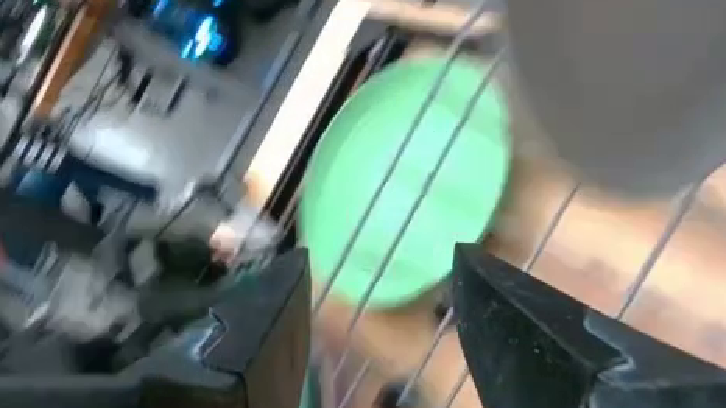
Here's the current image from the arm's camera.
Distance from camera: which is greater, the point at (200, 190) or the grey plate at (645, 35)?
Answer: The point at (200, 190)
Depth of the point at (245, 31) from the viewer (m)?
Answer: About 2.493 m
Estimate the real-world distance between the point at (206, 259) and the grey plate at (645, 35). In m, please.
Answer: About 0.489 m
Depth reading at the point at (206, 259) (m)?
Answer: About 0.576 m
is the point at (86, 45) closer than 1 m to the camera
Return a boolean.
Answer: False
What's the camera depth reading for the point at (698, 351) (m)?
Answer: About 0.321 m
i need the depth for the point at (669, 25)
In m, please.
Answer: About 0.212 m
